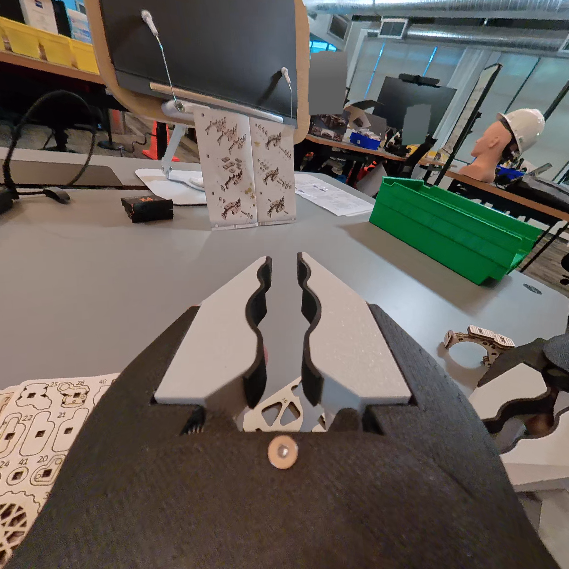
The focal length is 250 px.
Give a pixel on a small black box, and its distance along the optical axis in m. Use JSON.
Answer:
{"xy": [146, 208], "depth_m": 0.340}

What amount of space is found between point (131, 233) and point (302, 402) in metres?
0.29

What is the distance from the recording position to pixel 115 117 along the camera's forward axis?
3.18 m

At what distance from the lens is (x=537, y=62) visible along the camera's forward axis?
468.2cm

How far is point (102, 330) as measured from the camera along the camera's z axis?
20.5cm

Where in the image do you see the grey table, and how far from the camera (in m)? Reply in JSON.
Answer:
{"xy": [117, 273], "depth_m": 0.260}

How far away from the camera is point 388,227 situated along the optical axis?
1.869ft

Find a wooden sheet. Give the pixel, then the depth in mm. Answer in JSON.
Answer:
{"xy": [281, 412], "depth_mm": 185}

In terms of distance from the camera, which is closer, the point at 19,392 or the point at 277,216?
the point at 19,392

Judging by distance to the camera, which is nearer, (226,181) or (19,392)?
(19,392)

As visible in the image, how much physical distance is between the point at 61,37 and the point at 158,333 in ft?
5.33

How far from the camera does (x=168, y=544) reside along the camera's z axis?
0.132 feet

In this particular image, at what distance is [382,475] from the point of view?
47 mm

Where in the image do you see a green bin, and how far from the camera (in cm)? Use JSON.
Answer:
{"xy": [451, 227], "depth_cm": 46.9}

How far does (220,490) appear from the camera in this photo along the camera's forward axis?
4.6cm

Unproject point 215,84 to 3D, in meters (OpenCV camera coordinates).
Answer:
(-0.098, -0.283, 0.352)

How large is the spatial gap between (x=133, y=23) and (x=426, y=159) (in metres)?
4.42

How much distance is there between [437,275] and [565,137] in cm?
724.2

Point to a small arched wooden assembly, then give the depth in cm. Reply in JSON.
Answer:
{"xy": [477, 341], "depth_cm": 27.8}

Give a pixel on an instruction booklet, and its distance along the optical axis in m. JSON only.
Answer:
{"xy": [244, 172], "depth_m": 0.394}

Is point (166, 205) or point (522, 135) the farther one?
point (522, 135)

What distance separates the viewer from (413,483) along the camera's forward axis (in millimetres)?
46

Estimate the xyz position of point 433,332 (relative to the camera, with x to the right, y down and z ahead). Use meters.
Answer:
(0.187, 0.060, 0.314)
